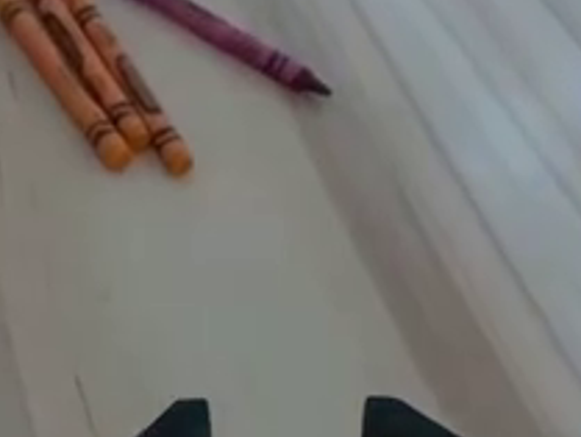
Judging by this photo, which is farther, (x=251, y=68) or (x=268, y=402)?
(x=251, y=68)

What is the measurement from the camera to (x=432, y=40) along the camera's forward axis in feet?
1.210

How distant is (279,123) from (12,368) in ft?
0.430

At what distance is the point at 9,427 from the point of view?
0.217 meters

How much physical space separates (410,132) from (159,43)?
9.4 cm

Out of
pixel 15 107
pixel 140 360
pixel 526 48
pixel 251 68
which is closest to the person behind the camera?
pixel 140 360

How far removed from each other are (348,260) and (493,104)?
0.106 m

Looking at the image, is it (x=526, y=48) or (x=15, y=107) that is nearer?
(x=15, y=107)

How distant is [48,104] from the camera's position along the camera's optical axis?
291mm

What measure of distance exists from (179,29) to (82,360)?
0.473 ft

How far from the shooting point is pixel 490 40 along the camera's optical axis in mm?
379

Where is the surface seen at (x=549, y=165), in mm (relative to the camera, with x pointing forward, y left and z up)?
(339, -92, 18)

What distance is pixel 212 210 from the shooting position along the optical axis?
281mm

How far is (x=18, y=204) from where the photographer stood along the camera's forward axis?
26.2 centimetres

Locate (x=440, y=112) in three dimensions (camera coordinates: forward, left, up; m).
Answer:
(0.341, -0.053, 0.038)

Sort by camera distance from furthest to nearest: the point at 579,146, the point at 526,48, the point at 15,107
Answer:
1. the point at 526,48
2. the point at 579,146
3. the point at 15,107

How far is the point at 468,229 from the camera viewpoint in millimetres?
306

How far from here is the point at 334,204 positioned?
0.975 ft

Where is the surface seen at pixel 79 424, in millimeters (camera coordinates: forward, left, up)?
(223, 54, -52)

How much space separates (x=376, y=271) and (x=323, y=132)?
0.194ft

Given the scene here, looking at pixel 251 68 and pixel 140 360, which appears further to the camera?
pixel 251 68

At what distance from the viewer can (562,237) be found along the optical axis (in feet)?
1.038
